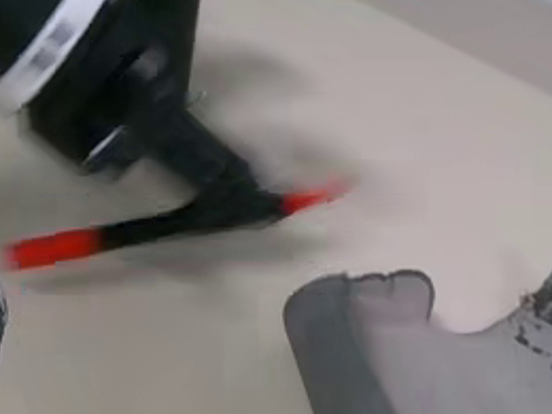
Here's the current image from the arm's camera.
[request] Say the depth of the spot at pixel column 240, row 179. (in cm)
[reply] 33.4 centimeters or so.
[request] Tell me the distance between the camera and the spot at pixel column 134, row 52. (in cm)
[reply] Looks like 29.5 centimeters.
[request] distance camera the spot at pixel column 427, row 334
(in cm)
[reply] It's about 32.1 centimeters away.
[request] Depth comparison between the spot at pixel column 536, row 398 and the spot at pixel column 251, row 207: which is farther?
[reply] The spot at pixel column 251, row 207, it's more distant.
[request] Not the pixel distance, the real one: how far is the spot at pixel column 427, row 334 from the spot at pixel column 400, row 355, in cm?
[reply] The distance is about 1.9 centimeters.
